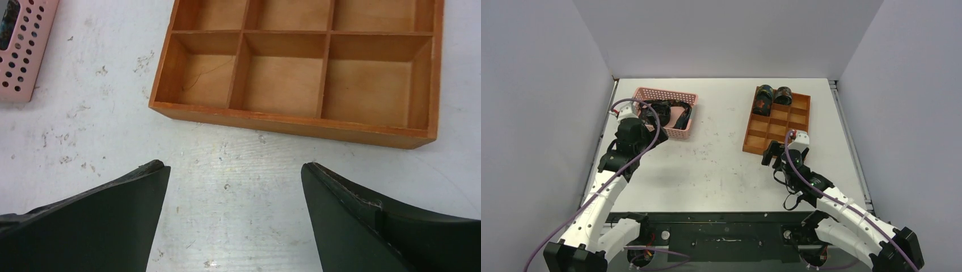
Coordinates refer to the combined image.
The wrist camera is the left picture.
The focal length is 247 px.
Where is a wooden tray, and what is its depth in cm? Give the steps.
Pixel: (283, 122)
Endpoints: (159, 62), (439, 75)
Size in pixels = sqrt((439 - 159)^2 + (75 - 62)^2) = 280 px
Physical size: about 25.7 cm
Depth = focal length * physical size / size in pixels = 247 * 25.7 / 280 = 22.7 cm
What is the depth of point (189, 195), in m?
0.277
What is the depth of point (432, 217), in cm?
6.6
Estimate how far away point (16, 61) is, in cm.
35.1
